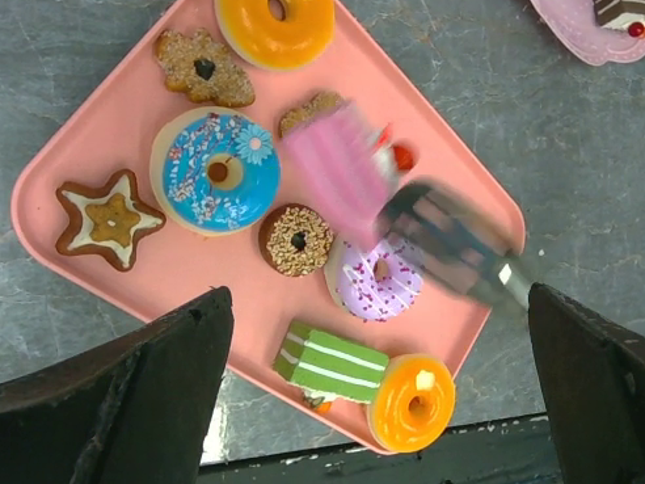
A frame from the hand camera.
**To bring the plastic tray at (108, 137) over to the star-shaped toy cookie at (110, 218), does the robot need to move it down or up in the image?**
down

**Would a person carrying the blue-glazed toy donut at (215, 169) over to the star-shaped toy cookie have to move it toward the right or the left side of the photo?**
left

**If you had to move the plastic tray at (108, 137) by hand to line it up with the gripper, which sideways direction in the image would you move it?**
right

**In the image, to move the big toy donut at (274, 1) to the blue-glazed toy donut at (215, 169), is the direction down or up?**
down

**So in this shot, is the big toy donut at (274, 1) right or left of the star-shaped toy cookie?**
right

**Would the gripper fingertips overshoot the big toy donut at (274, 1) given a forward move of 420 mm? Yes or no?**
yes

